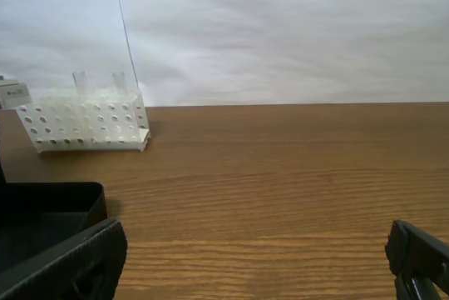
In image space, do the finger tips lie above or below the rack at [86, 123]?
below
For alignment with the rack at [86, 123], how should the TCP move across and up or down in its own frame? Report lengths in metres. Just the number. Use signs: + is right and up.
-0.280, -0.092
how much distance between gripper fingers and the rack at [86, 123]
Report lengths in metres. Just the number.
0.441
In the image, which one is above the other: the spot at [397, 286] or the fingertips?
the fingertips
